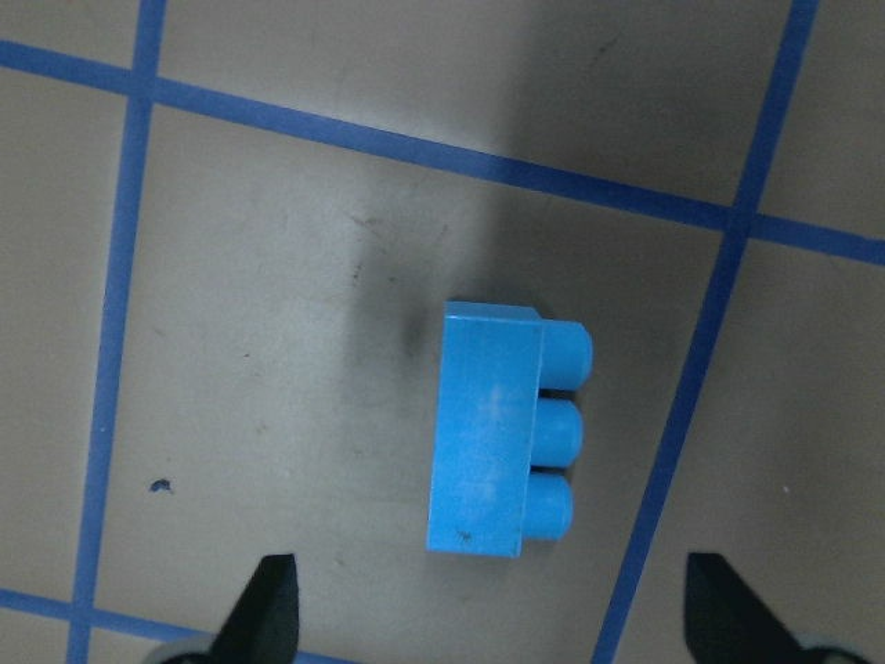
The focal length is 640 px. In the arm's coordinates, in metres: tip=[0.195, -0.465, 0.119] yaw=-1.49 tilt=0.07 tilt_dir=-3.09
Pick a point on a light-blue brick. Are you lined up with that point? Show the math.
Light-blue brick: at (505, 429)
Going straight down, the gripper lands at: (481, 446)
Gap right in the image ≈ 0.010 m
Gap up in the image ≈ 0.006 m
Image right, in the arm's axes = (cos(yaw), sin(yaw)) = (cos(-1.49), sin(-1.49)) = (0.081, -0.997)
Image up, in the arm's axes = (-sin(yaw), cos(yaw)) = (0.997, 0.081)
Move = gap right · image right + gap up · image up = 0.010 · (0.081, -0.997) + 0.006 · (0.997, 0.081) = (0.007, -0.009) m
Goal = tip + move = (0.195, -0.465) + (0.007, -0.009) = (0.202, -0.474) m
Distance to move = √(0.007² + (-0.009)²) = 0.011 m
Lined up (within 0.02 m)? 0.011 < 0.02, so yes
